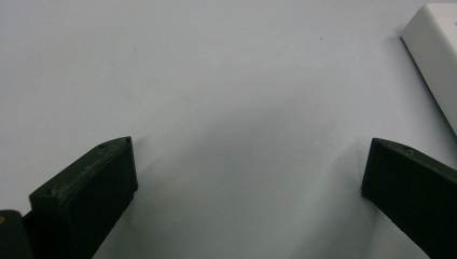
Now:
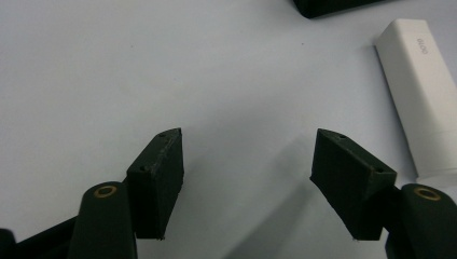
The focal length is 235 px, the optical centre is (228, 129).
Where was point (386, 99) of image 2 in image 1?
[423, 93]
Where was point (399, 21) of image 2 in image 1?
[429, 5]
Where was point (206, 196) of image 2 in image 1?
[226, 214]
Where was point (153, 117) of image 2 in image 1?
[160, 123]
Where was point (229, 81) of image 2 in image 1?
[243, 81]
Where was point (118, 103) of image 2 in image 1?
[119, 109]
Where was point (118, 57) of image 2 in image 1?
[118, 60]
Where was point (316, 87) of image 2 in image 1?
[342, 84]
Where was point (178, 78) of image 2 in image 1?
[186, 79]
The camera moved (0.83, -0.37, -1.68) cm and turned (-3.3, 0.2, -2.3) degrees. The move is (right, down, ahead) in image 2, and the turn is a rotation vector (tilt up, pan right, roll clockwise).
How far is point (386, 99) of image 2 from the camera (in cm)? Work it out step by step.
Match in image 1: (423, 93)
Lens distortion: small
Corrected for the turn = (423, 93) rotated by (3.3, -0.2, 2.3) degrees = (425, 87)
Shift in x = 425 - 386 = 39 px
Pixels from centre = 425 - 228 = 197 px
Depth = (focal length * move right - pixels from centre * move ahead) / shift = (235 * 0.83 - 197 * (-1.68)) / 39 = (195.05 - (-330.96)) / 39 = 526.01 / 39 = 13.5 cm
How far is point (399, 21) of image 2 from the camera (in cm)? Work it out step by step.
Match in image 1: (429, 5)
Lens distortion: small
Corrected for the turn = (429, 5) rotated by (3.3, -0.2, 2.3) degrees = (439, -4)
Shift in x = 439 - 399 = 40 px
Pixels from centre = 439 - 228 = 211 px
Depth = (focal length * move right - pixels from centre * move ahead) / shift = (235 * 0.83 - 211 * (-1.68)) / 40 = (195.05 - (-354.48)) / 40 = 549.53 / 40 = 13.7 cm
